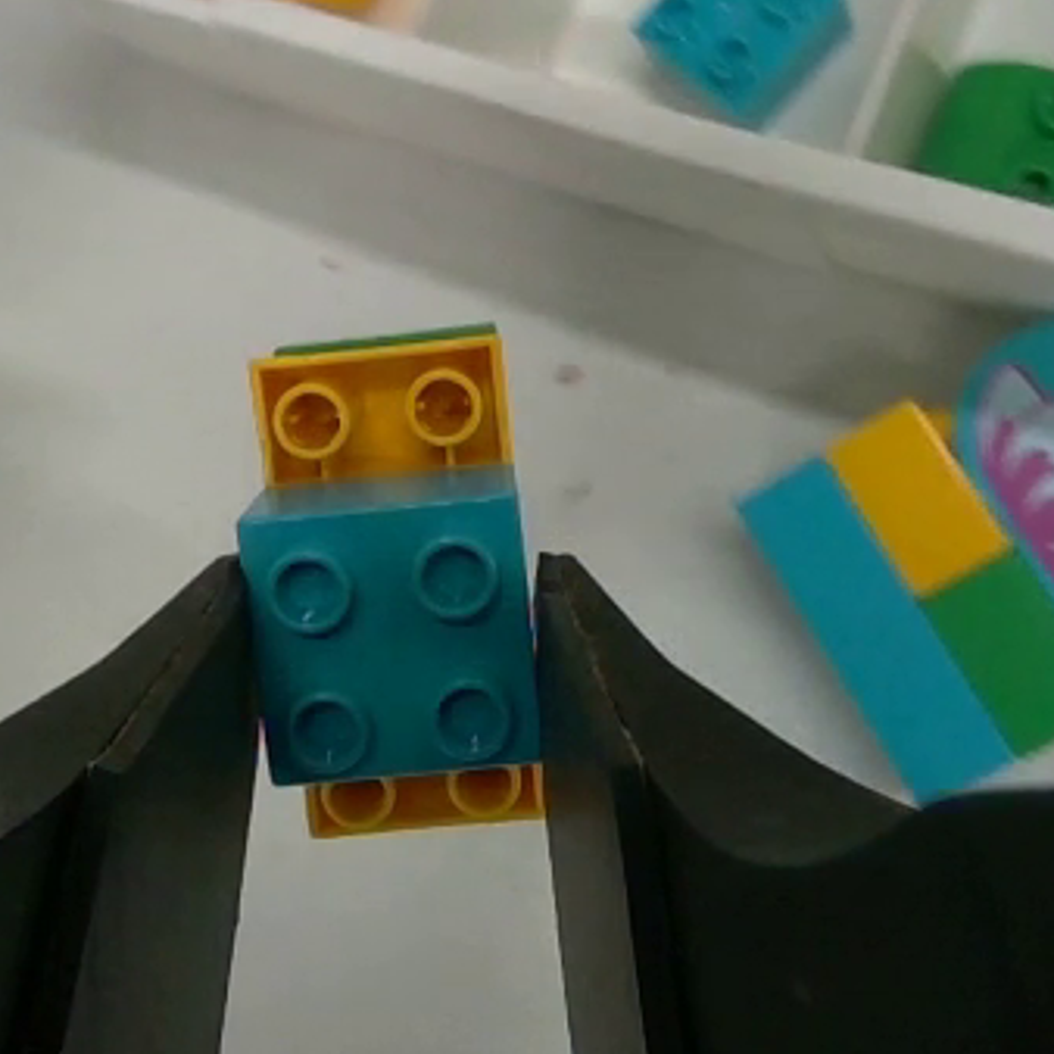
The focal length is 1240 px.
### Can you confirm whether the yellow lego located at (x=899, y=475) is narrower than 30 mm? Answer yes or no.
Yes

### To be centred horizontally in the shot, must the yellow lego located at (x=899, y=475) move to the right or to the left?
Left

